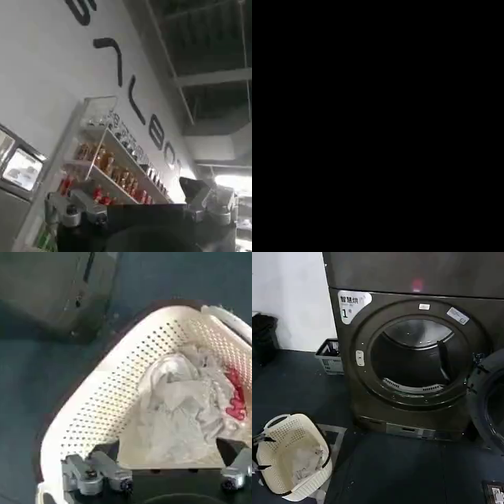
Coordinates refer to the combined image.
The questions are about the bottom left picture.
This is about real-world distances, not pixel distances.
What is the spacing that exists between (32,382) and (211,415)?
56.2cm

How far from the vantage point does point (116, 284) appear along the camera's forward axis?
2.293ft

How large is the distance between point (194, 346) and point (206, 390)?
0.277 feet

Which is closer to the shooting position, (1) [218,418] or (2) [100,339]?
(1) [218,418]

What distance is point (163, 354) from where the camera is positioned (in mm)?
489

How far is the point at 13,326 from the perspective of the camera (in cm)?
91.5

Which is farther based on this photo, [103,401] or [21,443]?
[21,443]

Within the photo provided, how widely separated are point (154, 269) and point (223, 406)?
0.390 metres

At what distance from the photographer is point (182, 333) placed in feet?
1.480

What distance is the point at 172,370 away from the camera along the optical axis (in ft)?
1.577

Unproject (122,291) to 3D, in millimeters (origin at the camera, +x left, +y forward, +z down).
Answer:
(7, 685, -223)

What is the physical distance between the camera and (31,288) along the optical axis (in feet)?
1.731

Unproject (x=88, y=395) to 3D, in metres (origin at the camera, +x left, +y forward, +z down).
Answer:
(0.062, 0.456, 0.029)

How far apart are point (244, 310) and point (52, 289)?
1.292ft

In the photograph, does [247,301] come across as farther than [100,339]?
No

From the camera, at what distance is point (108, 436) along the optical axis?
52.7cm

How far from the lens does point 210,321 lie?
1.155ft
